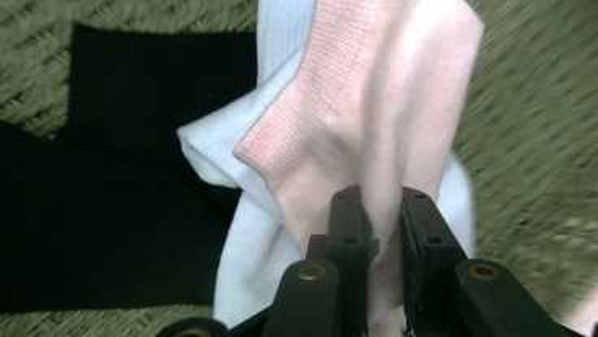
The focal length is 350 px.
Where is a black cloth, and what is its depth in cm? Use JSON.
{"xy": [116, 222], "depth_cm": 13.6}
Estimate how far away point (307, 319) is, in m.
0.057
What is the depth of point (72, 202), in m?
0.133
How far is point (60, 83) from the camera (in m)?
0.148
